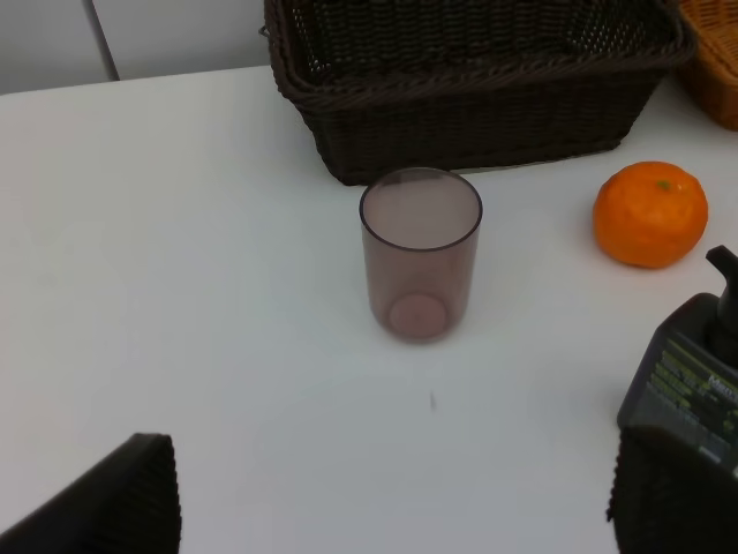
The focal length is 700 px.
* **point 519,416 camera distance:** 42.1 centimeters.
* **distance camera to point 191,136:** 60.4 centimeters.
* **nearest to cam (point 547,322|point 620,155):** Point 547,322.
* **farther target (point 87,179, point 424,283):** Point 87,179.
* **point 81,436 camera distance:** 42.2 centimeters.
